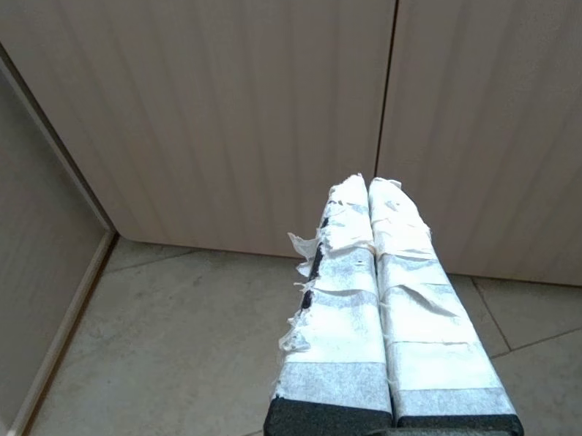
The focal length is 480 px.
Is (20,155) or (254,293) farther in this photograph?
(254,293)

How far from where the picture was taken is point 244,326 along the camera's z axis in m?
0.805

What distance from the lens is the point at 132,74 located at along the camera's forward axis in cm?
54.1

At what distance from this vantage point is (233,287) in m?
0.853

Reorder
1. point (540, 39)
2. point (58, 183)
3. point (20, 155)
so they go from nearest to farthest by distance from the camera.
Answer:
point (540, 39)
point (20, 155)
point (58, 183)

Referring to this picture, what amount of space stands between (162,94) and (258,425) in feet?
1.586

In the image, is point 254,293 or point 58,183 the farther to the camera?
point 254,293

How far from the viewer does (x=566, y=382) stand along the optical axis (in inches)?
28.08

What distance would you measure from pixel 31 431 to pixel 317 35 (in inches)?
27.16

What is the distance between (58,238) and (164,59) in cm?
38.1

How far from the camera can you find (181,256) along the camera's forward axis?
2.948ft

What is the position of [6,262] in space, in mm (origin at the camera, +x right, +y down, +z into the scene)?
(-374, 60, 658)

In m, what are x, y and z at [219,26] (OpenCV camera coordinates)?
(-0.069, -0.185, 0.473)

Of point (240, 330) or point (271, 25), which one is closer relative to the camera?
point (271, 25)

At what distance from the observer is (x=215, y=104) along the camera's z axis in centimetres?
55.9

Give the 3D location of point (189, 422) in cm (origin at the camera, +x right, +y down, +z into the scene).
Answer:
(-14.9, 30.5, 71.8)

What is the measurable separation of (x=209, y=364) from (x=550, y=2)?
26.08 inches

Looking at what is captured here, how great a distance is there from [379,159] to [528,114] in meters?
0.177

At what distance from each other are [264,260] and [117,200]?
27.1cm

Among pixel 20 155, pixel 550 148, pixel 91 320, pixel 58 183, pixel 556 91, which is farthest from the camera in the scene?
pixel 91 320

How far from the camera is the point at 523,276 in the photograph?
76.5 cm

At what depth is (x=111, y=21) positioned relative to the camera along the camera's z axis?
0.489 metres

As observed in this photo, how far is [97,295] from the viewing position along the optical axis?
0.859m
